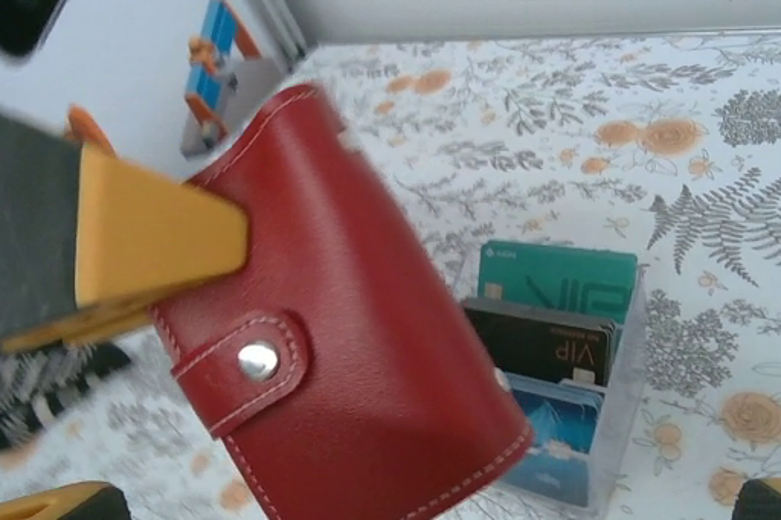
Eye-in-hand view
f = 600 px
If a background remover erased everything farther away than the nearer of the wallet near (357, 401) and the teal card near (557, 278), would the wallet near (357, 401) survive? Yes
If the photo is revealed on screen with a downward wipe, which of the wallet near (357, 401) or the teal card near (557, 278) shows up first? The teal card
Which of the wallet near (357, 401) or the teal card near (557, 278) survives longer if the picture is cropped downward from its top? The wallet
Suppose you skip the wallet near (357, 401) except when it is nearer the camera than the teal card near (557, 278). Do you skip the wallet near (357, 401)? No
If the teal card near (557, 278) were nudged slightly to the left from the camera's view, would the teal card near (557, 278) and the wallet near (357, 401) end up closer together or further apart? Closer together
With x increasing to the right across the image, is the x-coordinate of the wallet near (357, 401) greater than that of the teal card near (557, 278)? No
